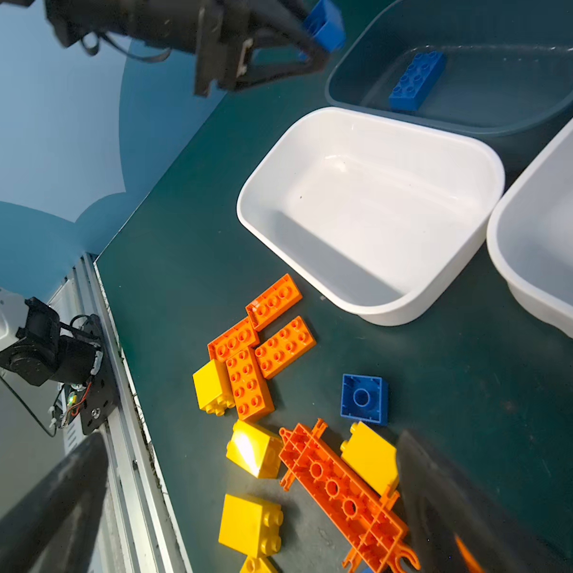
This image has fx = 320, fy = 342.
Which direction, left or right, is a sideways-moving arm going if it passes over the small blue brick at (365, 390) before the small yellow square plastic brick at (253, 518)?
left
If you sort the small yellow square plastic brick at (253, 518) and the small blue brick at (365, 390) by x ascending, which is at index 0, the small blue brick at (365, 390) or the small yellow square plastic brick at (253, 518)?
the small yellow square plastic brick
